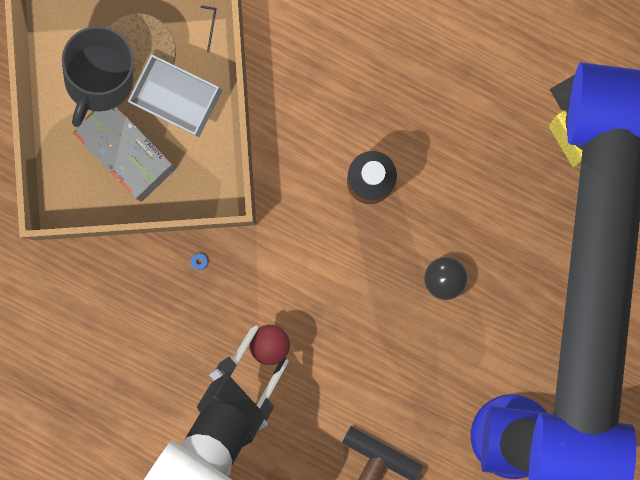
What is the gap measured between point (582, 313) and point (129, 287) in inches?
31.99

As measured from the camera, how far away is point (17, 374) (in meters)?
2.321

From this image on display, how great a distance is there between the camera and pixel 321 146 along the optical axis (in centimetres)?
233.0

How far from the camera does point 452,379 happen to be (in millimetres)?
2319

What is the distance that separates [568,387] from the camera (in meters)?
1.693

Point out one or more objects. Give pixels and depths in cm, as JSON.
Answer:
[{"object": "ball", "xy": [270, 345], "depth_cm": 219.2}, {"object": "box", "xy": [125, 151], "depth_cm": 225.1}]

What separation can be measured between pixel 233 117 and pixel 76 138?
215mm

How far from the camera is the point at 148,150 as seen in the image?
7.386 feet

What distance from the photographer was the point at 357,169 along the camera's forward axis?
220.3 centimetres

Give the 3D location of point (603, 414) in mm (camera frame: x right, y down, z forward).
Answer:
(277, 171, 1682)

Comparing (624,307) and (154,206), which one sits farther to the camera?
(154,206)

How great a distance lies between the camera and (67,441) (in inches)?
91.25

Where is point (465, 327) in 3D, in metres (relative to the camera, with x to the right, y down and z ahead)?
(0.197, 0.118, 2.321)

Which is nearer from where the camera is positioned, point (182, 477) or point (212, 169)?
point (182, 477)

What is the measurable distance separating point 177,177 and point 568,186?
20.85 inches

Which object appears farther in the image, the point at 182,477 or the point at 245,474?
the point at 245,474

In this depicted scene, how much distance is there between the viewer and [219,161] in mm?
2326

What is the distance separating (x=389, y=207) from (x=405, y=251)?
0.208 feet
